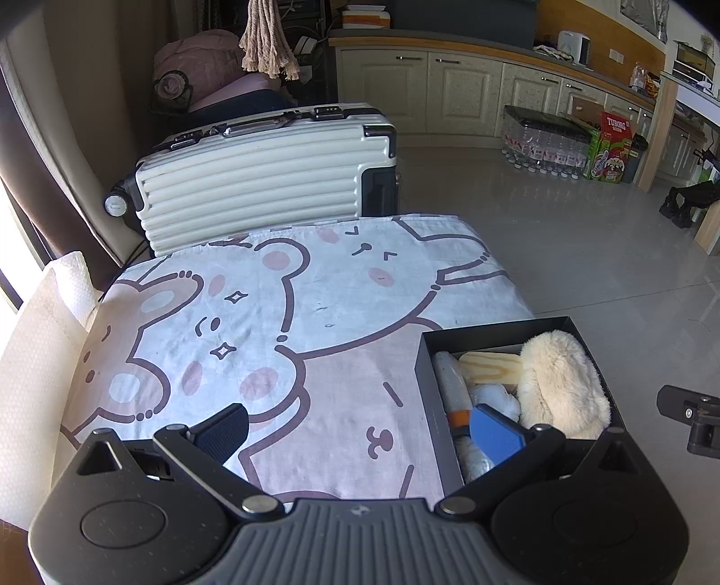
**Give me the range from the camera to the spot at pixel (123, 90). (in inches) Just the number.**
19.9

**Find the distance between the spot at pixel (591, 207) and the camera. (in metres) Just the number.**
1.050

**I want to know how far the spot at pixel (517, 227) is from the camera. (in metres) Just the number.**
0.920

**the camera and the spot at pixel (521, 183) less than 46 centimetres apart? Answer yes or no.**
no

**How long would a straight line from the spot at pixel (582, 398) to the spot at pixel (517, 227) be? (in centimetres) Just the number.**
78.1

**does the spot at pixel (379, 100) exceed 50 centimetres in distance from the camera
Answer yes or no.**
yes

